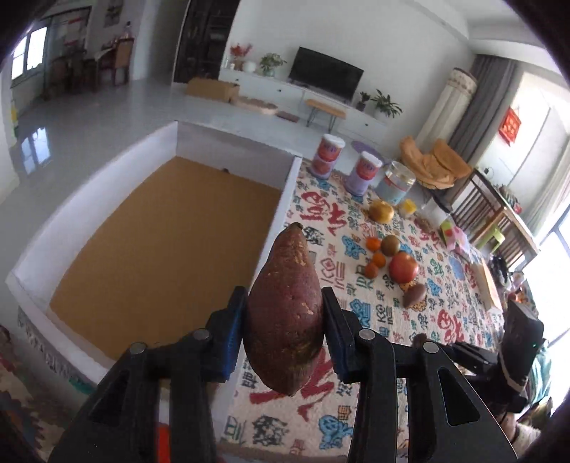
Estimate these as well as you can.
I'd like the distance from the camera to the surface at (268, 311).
9.7 centimetres

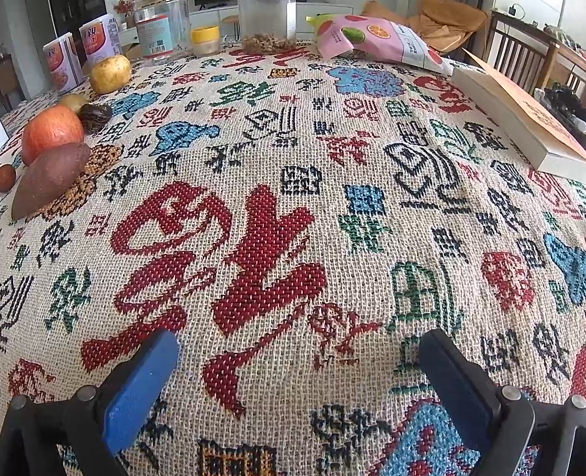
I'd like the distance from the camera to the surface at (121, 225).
14.9 centimetres

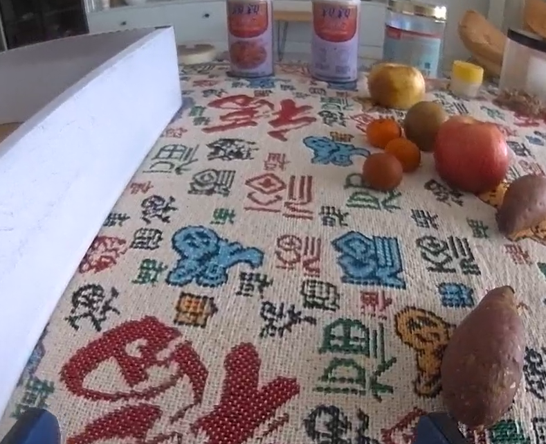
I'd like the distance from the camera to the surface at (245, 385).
18.8 centimetres

